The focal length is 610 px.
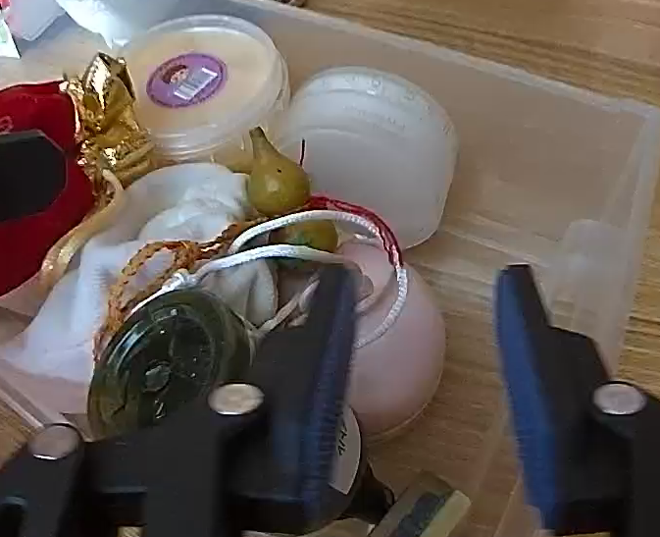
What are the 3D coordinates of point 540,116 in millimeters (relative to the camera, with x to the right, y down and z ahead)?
(69, -48, 185)

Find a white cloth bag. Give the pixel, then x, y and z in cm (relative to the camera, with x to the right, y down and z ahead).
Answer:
[176, 231], at (-3.8, -0.8, 14.6)

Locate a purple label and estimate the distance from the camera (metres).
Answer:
(205, 83), 0.198 metres

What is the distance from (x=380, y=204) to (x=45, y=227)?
0.102 m

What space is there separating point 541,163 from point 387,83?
0.204ft

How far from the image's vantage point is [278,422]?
0.275ft

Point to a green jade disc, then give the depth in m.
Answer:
[166,358], 0.119 m

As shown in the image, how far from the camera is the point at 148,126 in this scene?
0.190m

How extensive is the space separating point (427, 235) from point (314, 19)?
0.085 metres

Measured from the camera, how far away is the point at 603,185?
0.195 meters

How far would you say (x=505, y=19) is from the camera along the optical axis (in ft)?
0.975

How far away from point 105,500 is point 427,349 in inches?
4.21

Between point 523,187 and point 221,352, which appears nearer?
point 221,352

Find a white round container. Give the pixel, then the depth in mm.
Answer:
(372,142), 187 mm

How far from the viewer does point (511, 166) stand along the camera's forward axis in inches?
8.29

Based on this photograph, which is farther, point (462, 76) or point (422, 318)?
point (462, 76)

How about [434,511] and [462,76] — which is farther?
[462,76]

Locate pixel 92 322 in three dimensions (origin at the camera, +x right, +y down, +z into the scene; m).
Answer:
(-0.053, 0.014, 0.129)

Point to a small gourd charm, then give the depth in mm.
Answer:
(279,182), 160 mm

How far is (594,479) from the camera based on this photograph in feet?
0.230

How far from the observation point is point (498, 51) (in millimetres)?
301

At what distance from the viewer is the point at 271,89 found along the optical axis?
0.634 ft
